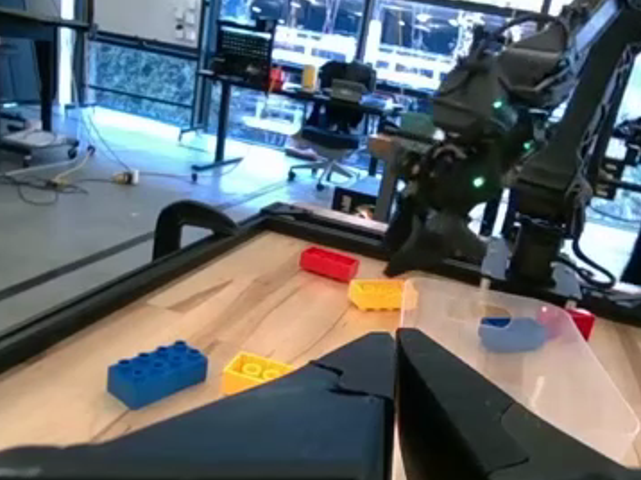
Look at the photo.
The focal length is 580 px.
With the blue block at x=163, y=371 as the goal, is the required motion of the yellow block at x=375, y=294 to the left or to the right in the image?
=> left
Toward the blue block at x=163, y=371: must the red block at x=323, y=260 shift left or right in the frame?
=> left
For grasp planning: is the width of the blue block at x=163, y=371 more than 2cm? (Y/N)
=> Y.
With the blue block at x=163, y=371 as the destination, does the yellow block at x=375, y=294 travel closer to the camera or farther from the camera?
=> closer
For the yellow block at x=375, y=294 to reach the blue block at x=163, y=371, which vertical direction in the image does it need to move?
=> down
